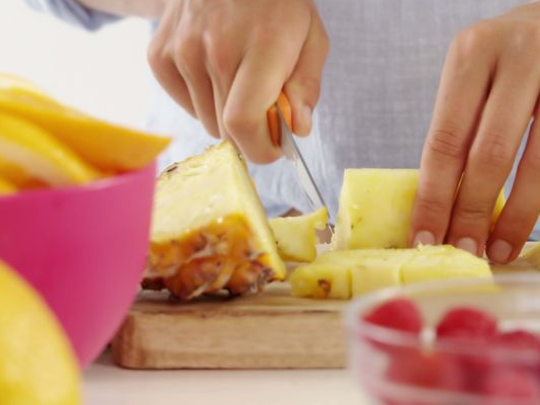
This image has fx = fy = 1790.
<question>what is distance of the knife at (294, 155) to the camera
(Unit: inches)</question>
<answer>Approx. 42.0 inches.</answer>
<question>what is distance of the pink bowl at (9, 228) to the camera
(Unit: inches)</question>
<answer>Approx. 24.3 inches.</answer>
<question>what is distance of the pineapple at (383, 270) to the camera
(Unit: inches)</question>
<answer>Approx. 32.4 inches.</answer>
